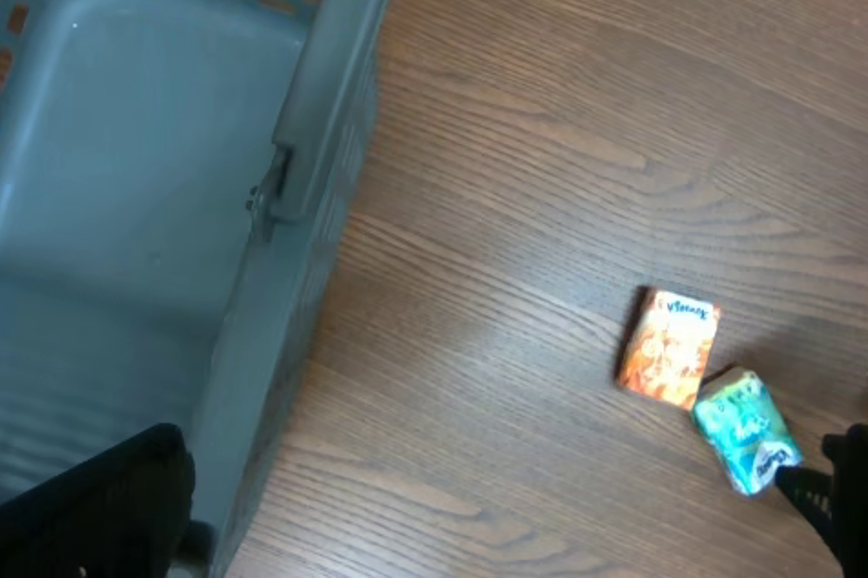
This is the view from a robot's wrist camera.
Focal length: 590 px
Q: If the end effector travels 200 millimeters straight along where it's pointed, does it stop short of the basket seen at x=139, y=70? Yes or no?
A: yes
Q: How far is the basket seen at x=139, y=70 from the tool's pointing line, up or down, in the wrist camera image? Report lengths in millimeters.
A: 6 millimeters up in the tool frame.
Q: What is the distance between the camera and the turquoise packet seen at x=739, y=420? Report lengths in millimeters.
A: I'd estimate 410 millimeters.
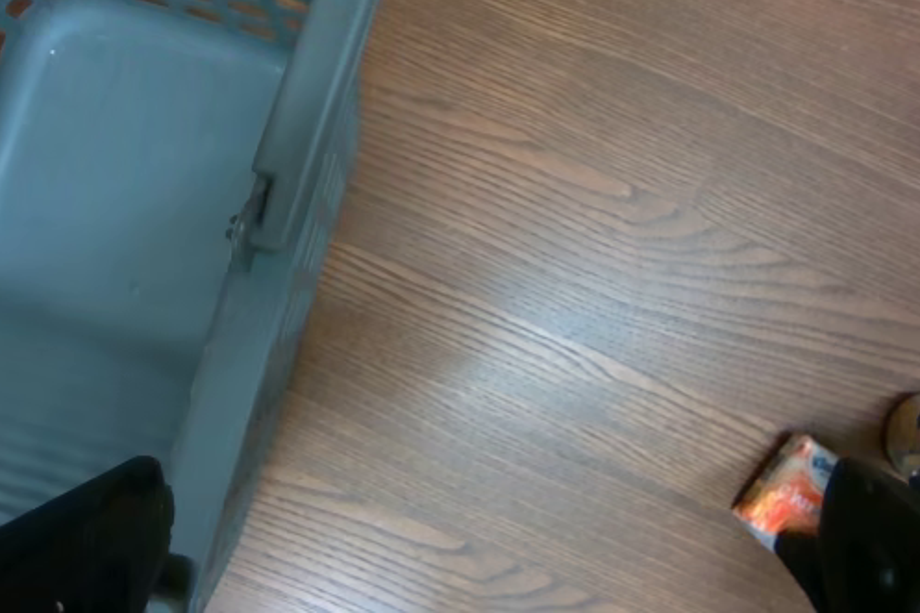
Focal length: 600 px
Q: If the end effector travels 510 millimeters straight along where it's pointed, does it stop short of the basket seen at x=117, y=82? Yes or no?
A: no
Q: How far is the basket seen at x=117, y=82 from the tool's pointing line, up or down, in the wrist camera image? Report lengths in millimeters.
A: 15 millimeters up in the tool frame.
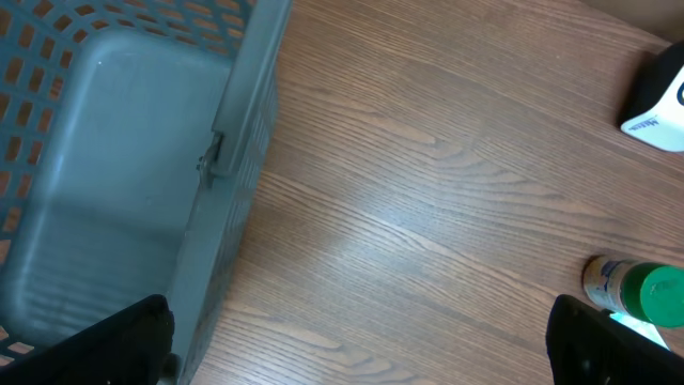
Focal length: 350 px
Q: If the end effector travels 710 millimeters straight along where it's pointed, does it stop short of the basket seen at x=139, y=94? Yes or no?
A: no
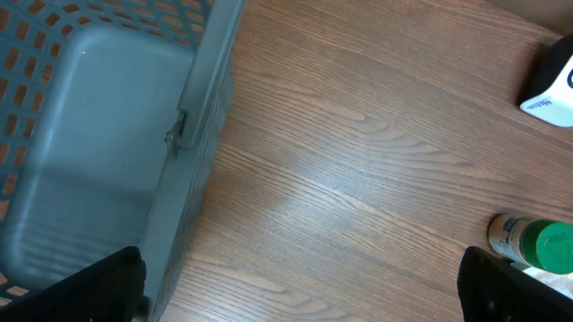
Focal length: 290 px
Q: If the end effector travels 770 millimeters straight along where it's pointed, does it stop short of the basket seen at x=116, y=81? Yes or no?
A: no
